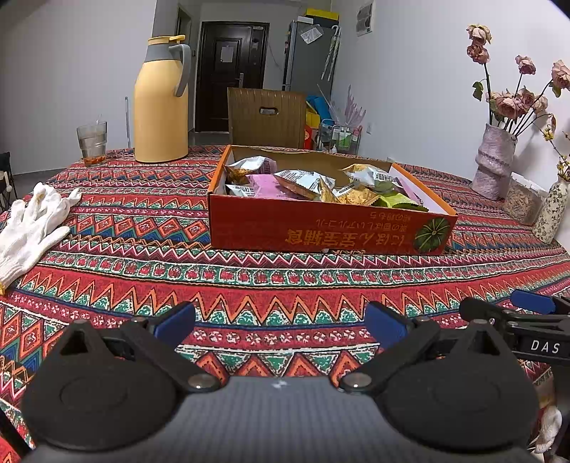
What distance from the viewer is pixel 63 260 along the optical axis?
0.807ft

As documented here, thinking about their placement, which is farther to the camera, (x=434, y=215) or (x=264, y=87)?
(x=264, y=87)

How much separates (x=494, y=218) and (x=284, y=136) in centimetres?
99.0

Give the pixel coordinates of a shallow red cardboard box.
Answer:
[321, 232]

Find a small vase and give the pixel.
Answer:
(552,214)

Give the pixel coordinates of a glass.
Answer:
(92, 142)

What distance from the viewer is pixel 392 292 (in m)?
0.27

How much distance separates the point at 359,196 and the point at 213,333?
257 millimetres

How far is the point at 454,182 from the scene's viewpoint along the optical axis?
751 millimetres

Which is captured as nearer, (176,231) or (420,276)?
(420,276)

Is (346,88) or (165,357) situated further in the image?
(346,88)

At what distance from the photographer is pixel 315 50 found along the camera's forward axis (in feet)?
8.24

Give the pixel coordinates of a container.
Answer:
[522,203]

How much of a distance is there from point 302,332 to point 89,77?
3.23 m

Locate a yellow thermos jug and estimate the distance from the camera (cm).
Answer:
(162, 103), 50.1 cm

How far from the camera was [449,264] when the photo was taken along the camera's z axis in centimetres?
33.2

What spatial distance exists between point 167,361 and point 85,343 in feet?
0.13

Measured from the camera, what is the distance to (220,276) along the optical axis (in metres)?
0.27

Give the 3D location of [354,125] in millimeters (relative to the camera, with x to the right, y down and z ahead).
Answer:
(657, -1006, 2169)

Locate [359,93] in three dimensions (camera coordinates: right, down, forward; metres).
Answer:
(0.693, -1.265, 2.025)

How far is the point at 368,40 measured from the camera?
1.73 metres

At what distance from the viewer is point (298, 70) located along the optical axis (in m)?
2.64
